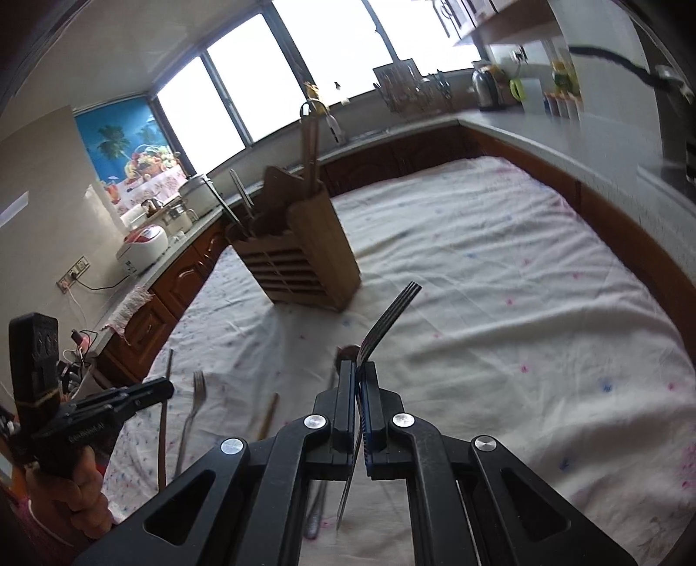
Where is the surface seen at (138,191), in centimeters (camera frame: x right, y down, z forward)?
(-165.7, -82.1, 144.1)

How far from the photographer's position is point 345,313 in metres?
0.33

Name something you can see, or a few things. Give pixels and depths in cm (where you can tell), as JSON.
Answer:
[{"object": "tablecloth", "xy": [500, 279], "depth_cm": 25.9}, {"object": "fork", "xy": [387, 322]}]

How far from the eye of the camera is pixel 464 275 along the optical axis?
0.946 ft

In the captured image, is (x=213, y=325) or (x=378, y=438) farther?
(x=213, y=325)

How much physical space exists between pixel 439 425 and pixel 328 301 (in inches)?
7.85

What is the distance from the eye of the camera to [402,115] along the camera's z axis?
1.33m

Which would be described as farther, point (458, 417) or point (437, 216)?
point (437, 216)

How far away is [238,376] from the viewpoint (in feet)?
1.01

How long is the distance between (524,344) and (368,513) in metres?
0.18

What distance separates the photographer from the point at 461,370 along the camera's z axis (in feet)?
0.68

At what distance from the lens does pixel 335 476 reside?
0.07m

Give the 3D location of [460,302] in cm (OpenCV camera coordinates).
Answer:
(11.1, 0.4, 26.3)

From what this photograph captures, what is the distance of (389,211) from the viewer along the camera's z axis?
49.9 centimetres

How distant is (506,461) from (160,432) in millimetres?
417

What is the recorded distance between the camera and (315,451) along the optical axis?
7.2cm

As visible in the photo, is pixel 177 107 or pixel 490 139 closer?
pixel 490 139

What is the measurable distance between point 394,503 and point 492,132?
915 mm
